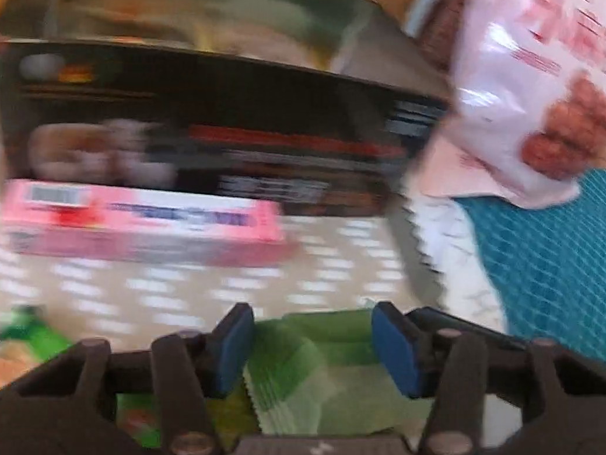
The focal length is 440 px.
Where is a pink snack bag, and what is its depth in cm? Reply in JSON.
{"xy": [564, 23], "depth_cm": 20.7}
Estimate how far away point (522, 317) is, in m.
0.232
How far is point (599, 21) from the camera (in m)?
0.213
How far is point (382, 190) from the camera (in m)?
0.227
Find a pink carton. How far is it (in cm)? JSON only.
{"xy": [45, 218], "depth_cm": 14.3}
